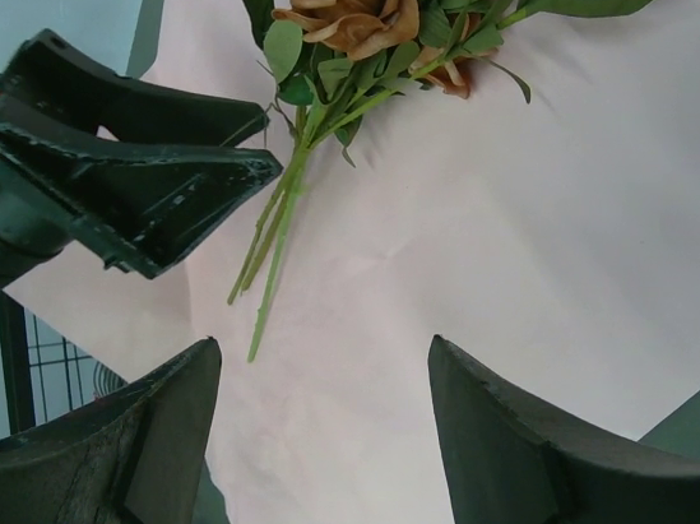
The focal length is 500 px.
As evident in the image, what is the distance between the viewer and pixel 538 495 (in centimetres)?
7.1

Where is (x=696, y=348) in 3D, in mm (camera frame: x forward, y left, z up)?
(179, -124, -31)

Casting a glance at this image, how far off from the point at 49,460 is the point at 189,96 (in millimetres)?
247

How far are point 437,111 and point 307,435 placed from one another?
0.250m

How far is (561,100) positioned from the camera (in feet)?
0.682

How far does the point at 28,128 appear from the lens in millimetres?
192

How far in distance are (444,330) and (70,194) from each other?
19.1cm

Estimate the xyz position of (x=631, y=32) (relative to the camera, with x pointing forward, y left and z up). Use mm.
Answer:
(187, -103, 84)

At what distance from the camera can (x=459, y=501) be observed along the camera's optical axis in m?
0.112

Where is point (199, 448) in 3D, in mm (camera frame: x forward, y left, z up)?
(120, 37, -46)

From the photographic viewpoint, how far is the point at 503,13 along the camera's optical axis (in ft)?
0.691

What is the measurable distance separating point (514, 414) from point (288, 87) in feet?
0.786

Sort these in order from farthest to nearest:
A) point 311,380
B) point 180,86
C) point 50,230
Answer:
point 180,86 > point 311,380 > point 50,230

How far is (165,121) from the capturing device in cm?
27.4

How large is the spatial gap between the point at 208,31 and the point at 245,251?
0.632 feet

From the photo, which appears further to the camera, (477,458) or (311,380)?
(311,380)

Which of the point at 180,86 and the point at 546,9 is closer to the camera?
the point at 546,9

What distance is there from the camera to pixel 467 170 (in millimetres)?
246

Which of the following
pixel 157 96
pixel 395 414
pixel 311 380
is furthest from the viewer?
pixel 311 380

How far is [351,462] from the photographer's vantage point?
1.105 feet

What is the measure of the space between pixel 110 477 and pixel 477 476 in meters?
0.068

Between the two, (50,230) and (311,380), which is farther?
(311,380)

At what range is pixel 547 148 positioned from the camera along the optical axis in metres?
0.214
